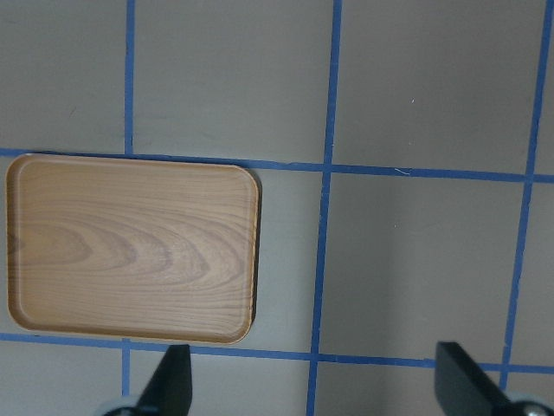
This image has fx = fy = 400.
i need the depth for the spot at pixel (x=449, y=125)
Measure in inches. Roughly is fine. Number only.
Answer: 19
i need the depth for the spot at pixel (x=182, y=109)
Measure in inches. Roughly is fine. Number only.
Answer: 19
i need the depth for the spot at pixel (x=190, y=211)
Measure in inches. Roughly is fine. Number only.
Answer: 20
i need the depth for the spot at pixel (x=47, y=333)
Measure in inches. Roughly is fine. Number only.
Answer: 20
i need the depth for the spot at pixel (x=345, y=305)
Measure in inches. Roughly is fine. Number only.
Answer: 20
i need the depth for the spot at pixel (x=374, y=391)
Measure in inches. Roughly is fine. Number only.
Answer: 20
